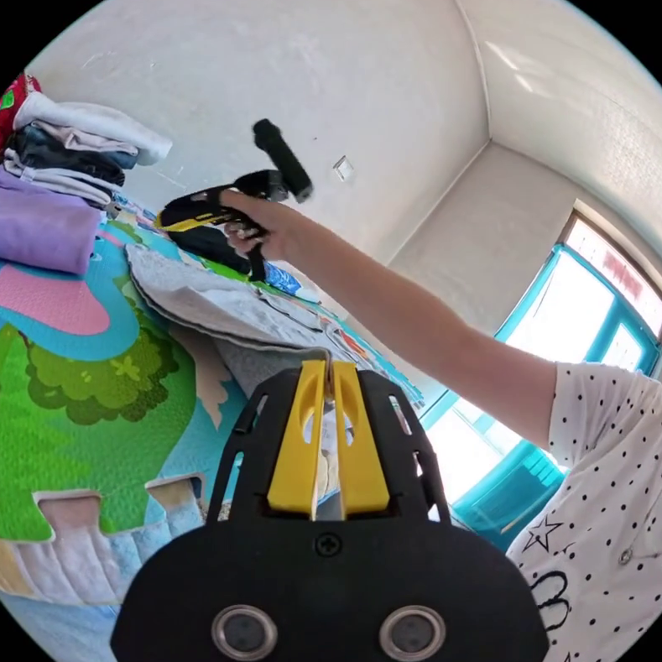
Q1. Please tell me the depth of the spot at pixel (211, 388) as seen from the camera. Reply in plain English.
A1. 0.227 m, roughly.

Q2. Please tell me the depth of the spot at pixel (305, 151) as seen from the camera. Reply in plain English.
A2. 0.966 m, roughly.

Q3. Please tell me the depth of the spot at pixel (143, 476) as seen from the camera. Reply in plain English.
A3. 0.108 m, roughly.

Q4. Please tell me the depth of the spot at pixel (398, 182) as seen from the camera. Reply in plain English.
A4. 1.470 m, roughly.

